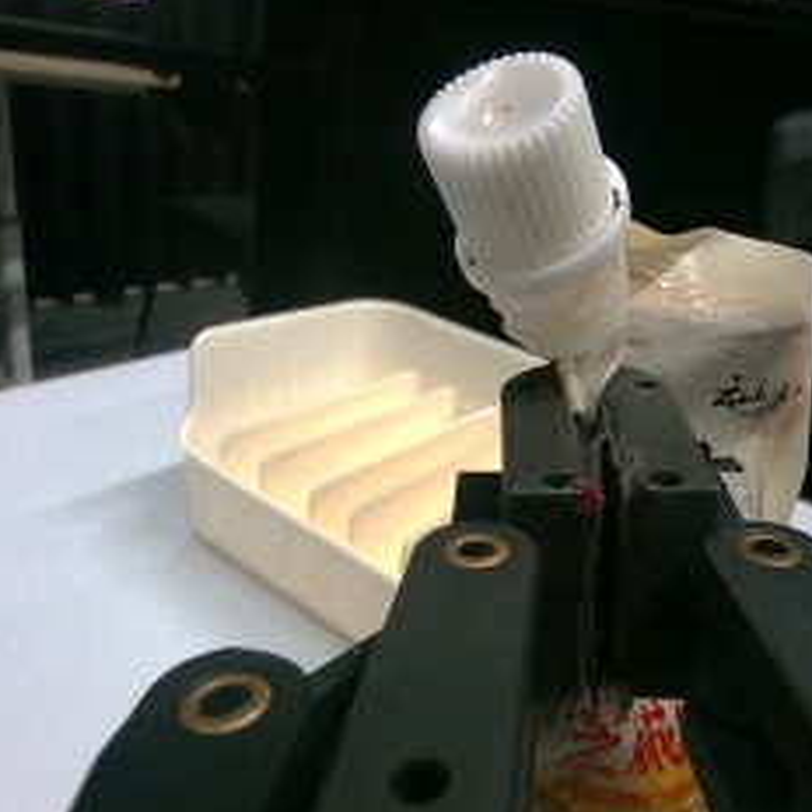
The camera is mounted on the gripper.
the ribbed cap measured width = 17 mm
